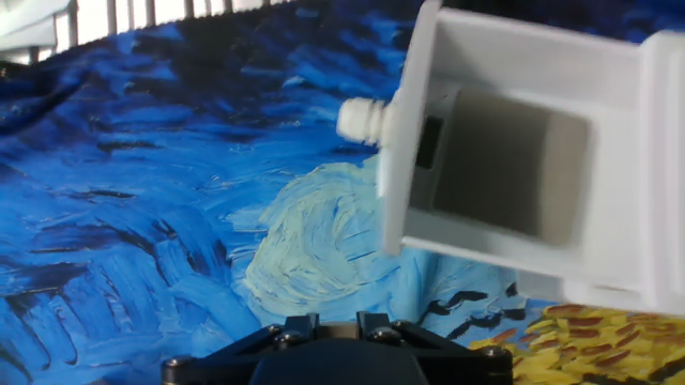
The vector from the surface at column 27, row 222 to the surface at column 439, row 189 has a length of 37.7 centimeters.
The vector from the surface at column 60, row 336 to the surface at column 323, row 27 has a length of 38.2 centimeters.
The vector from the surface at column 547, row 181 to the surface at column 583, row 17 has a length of 24.6 centimeters.
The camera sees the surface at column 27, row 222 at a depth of 44.9 centimeters.
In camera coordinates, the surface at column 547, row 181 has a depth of 36.1 centimeters.
